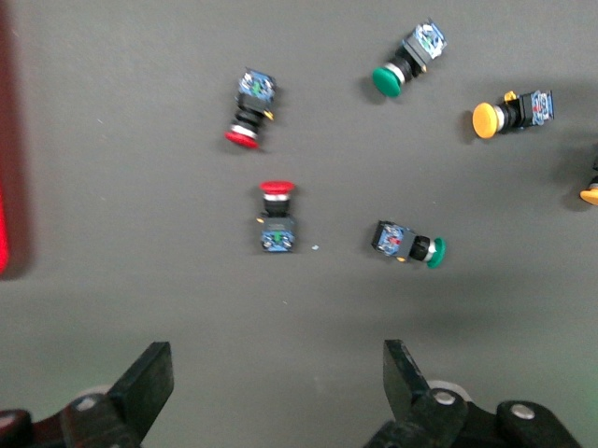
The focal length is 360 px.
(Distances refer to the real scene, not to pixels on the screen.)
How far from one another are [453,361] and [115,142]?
0.502 m

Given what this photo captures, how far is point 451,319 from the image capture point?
18.49 inches

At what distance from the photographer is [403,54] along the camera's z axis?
1.261 feet

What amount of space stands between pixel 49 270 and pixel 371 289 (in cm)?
39.0

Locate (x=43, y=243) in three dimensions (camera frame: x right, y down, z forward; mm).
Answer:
(-303, 18, 421)

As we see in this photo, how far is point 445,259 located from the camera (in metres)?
0.454

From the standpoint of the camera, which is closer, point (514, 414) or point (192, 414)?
point (514, 414)

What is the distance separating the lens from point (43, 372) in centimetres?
45.2

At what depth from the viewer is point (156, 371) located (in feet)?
0.444

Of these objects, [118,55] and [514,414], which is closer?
[514,414]

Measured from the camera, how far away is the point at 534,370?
492 mm

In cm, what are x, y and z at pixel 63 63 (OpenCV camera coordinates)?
(-25.6, -17.7, 38.5)

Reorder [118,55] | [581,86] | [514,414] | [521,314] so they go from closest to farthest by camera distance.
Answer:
[514,414], [118,55], [581,86], [521,314]

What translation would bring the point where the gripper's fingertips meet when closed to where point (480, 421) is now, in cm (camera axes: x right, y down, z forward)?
(6.1, -0.7, -6.3)

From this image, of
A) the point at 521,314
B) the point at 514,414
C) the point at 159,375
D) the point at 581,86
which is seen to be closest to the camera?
the point at 514,414

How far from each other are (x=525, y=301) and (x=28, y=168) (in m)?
0.626

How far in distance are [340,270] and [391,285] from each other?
0.226ft

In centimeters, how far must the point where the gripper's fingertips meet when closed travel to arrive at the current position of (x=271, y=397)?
35.2

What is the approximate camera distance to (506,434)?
0.303 feet

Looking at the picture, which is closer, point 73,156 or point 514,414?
point 514,414

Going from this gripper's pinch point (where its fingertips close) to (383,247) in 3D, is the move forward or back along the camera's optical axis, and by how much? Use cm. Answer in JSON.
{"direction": "forward", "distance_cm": 25.0}

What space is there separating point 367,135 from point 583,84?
0.262 meters

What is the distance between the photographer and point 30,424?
100 mm

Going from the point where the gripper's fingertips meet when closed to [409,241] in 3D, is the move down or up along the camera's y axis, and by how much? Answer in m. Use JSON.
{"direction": "up", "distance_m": 0.047}

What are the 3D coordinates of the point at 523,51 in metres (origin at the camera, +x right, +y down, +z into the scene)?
(0.253, -0.202, 0.410)

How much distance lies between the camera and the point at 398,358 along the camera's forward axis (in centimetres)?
13.1

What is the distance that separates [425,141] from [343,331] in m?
0.256
